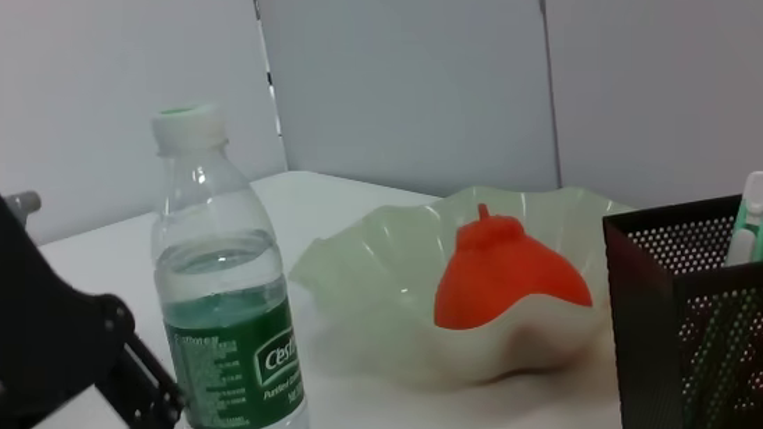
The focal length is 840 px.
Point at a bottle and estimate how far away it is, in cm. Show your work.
Location: (216, 255)
Edges: (161, 307), (284, 283)
Size in the image = √((284 − 161)² + (307 − 283)²) = 125 px
Physical size ≈ 5.8 cm
Distance = focal length × physical size ÷ size in the image = 840 × 5.8 ÷ 125 = 39.0 cm
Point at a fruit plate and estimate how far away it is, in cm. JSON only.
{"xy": [371, 276], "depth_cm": 57.0}
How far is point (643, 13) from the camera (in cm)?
59.4
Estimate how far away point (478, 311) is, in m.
0.442
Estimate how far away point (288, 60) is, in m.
0.964
